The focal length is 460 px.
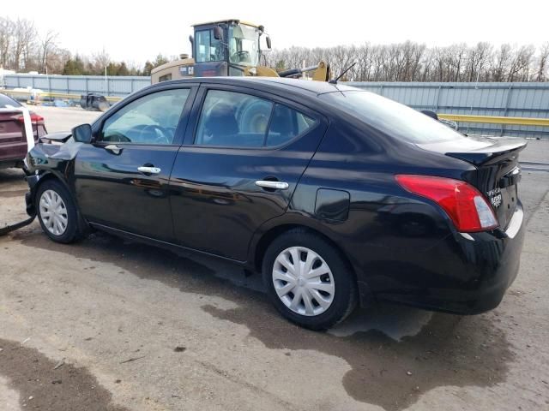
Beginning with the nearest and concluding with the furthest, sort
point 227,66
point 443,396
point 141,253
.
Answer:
point 443,396 → point 141,253 → point 227,66

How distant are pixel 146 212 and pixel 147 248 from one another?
0.96 m

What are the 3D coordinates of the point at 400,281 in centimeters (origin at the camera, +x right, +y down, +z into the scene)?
(74, 45, 269)

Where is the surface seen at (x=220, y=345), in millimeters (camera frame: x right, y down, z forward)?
(-348, 896, 2920)

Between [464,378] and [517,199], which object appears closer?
[464,378]

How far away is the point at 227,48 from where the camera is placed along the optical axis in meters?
12.8

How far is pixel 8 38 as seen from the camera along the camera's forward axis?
223ft

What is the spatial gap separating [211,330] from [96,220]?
6.03ft

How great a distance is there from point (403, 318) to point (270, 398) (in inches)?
52.4

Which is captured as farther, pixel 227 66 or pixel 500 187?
pixel 227 66

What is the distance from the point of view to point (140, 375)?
2.60 metres

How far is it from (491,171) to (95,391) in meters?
2.52

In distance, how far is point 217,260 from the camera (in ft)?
11.7

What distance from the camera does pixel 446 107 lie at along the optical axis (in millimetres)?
21312

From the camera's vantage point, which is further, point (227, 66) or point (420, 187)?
point (227, 66)

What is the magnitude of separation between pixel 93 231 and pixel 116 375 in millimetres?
2268

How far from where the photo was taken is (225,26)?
12.8 m

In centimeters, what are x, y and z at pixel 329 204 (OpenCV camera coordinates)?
(34, -1, 282)

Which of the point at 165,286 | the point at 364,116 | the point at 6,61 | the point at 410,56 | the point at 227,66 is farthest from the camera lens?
the point at 6,61

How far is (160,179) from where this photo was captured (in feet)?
11.9

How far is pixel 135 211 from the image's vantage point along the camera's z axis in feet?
12.8

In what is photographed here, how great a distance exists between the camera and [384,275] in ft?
8.94

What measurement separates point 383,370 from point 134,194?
2402mm
